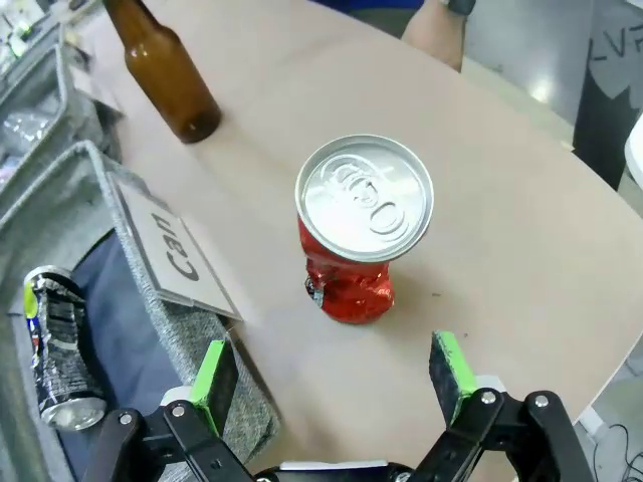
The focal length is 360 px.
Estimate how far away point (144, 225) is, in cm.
22.2
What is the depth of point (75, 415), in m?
0.20
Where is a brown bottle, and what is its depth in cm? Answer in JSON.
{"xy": [159, 62], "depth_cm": 26.0}
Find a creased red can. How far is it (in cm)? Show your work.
Pixel: (363, 188)
Endpoints: (299, 229), (426, 229)
Apparent span = 426 - 299 = 127 px
True span ≈ 4.6 cm
Depth = focal length · true span / apparent span = 360 · 4.6 / 127 = 13.0 cm
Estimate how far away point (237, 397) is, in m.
0.19
